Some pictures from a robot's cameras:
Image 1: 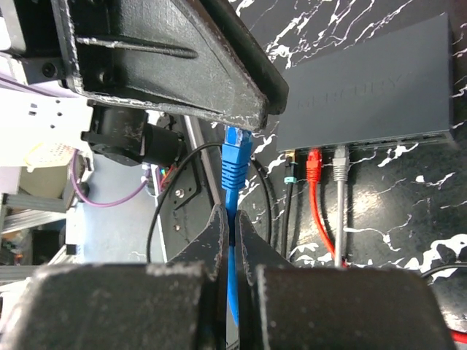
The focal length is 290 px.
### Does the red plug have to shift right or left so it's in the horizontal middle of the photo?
Left

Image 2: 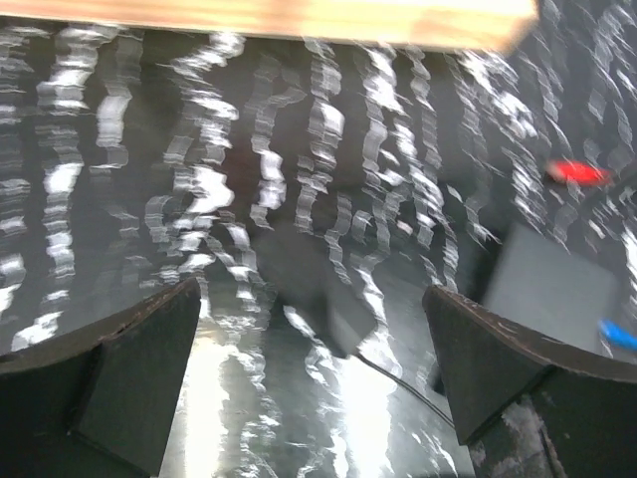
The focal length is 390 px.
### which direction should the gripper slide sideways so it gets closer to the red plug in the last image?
Right

